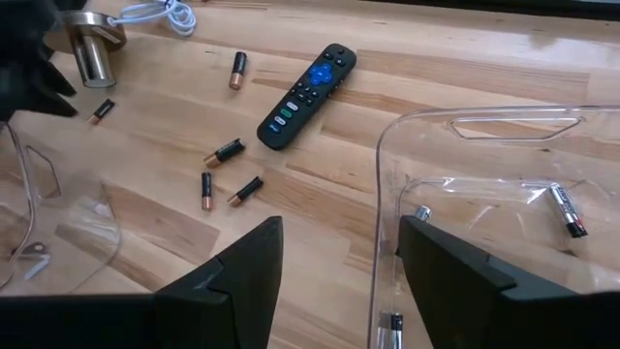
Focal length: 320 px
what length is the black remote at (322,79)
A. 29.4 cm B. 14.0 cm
B.

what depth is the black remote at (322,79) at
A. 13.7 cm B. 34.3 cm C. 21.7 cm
B.

